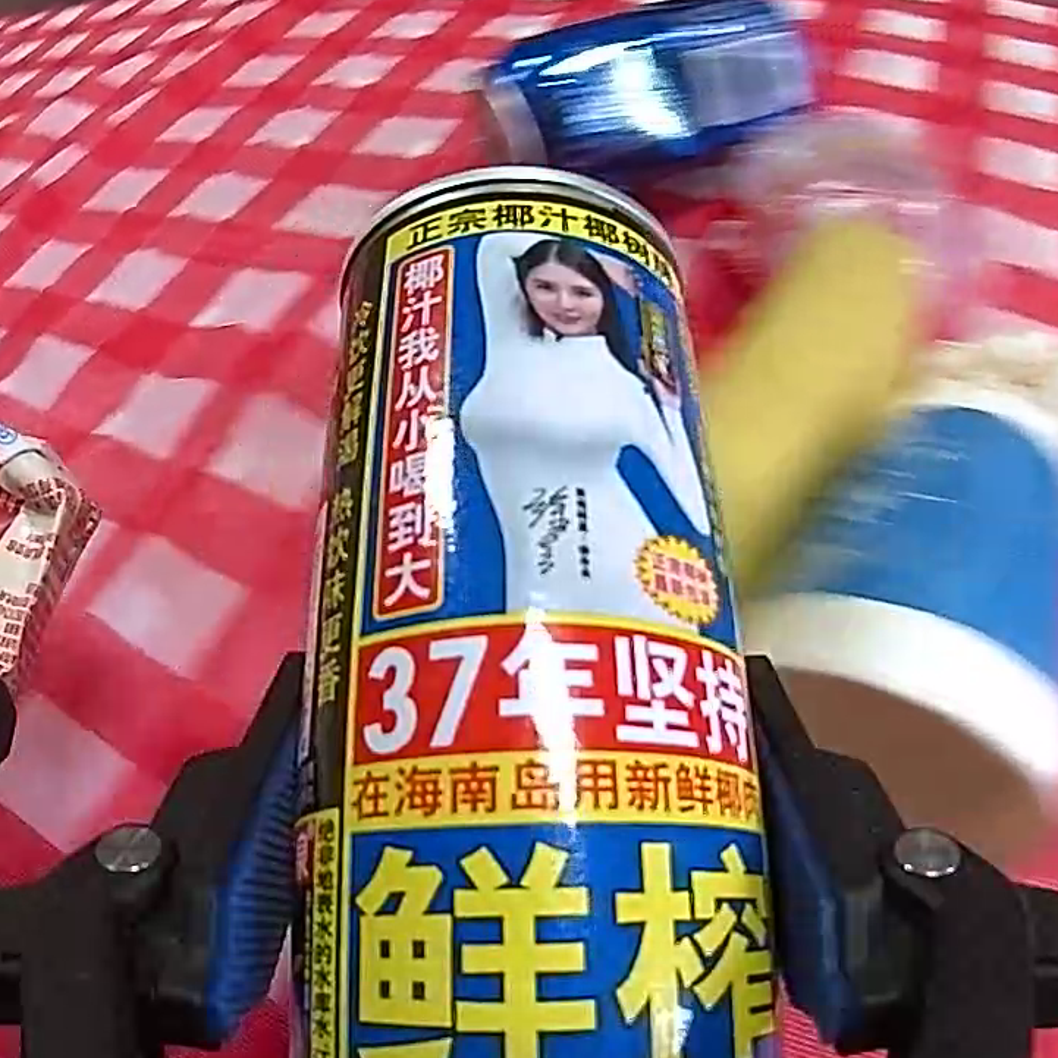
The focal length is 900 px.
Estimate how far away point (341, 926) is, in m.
0.076
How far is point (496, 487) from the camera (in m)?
0.095
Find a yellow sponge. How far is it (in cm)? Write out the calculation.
Location: (801, 382)
Endpoints: (725, 340), (864, 445)
Apparent size = √((864 - 725)² + (445 - 340)²) = 174 px
Real size ≈ 3.6 cm
Depth = focal length · real size / apparent size = 900 · 3.6 / 174 = 18.6 cm
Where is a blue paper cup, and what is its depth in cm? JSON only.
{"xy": [916, 621], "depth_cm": 12.7}
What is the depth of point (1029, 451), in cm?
16.0
